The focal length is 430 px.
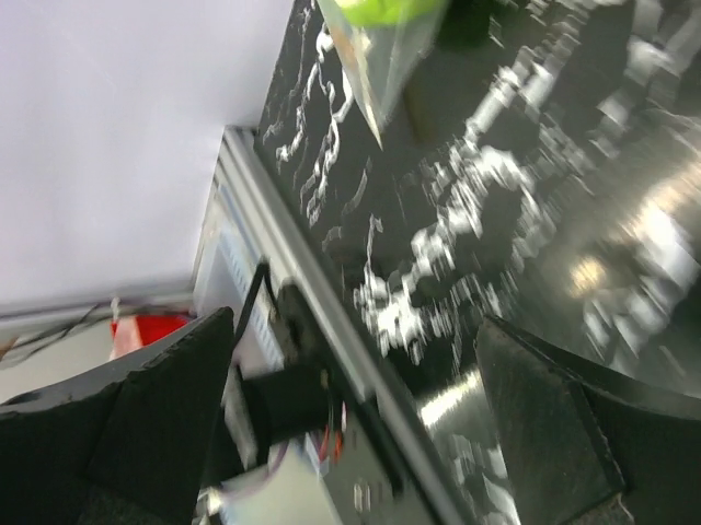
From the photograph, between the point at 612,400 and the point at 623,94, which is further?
the point at 623,94

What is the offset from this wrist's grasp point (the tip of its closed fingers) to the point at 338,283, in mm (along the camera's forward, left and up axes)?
(191, 11, 6)

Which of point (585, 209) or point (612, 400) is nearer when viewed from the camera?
point (612, 400)

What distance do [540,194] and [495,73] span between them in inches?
2.54

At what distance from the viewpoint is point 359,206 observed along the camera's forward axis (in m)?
0.307

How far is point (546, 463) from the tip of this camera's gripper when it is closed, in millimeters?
75

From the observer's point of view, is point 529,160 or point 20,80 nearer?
point 529,160

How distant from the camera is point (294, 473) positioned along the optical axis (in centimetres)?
43.8

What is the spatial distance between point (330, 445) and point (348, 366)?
3.04 inches

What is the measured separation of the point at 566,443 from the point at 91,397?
9.1cm

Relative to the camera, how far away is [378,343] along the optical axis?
0.307 m

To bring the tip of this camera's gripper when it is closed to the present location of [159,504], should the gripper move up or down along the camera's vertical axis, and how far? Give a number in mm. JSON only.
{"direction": "down", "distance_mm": 34}

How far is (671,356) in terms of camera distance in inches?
6.36

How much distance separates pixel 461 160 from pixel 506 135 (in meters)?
0.029

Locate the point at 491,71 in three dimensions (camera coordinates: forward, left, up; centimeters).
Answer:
(21.0, -6.7, 9.7)

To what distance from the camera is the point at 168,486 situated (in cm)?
10.0

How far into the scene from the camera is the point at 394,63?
23.1cm

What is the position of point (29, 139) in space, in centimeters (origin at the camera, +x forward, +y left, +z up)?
(39.1, 30.1, 11.8)

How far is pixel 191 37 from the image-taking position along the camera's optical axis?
38.6 cm

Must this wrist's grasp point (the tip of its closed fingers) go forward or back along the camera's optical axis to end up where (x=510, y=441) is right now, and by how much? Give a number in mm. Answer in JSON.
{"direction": "back", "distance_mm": 35}

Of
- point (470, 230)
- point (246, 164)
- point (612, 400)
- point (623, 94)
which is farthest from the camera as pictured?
point (246, 164)

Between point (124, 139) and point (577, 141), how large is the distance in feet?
1.395

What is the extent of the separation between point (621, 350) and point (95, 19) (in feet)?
1.411

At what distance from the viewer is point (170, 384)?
101 millimetres

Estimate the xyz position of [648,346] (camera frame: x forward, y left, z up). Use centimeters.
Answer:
(16.7, -11.6, -3.1)

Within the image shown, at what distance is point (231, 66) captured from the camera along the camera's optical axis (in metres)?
0.425

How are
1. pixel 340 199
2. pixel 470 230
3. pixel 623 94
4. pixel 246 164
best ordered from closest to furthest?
pixel 623 94 < pixel 470 230 < pixel 340 199 < pixel 246 164
